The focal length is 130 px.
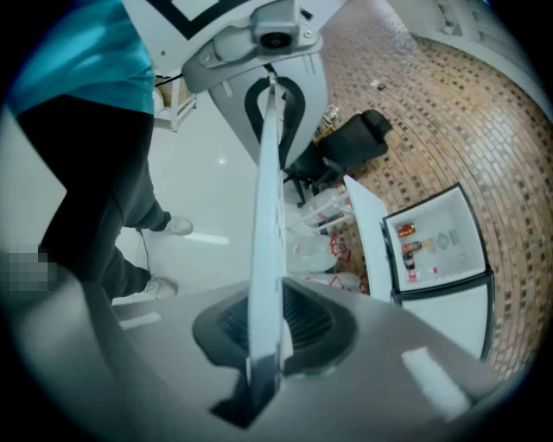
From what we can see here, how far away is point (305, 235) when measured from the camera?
51.55 inches

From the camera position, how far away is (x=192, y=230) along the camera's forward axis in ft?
2.569

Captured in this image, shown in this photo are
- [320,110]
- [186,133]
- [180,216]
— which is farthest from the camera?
[186,133]

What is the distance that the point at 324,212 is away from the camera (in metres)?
1.124

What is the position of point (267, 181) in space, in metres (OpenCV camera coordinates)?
(-0.008, -0.025, 0.095)

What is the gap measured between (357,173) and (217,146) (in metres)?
1.402

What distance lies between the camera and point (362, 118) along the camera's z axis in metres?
0.894

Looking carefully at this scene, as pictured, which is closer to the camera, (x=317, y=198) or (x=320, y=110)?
(x=320, y=110)

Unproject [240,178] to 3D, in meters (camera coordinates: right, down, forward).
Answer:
(-0.344, -0.341, 1.138)

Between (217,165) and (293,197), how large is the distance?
819 millimetres

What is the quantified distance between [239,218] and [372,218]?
0.898 metres

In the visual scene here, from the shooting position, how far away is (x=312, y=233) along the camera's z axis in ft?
4.486

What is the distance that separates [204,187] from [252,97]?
3.367 feet

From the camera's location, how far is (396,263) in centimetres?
49.6

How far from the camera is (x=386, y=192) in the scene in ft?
2.863

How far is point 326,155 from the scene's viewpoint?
3.584 feet

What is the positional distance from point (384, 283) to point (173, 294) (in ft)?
3.621

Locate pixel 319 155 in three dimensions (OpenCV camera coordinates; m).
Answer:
(0.371, -0.546, 1.100)

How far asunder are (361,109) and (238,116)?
184.8 cm

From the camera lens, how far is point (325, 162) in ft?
2.648

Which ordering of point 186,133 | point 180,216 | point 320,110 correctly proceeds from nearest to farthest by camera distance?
point 320,110
point 180,216
point 186,133

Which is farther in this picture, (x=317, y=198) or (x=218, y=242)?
(x=317, y=198)
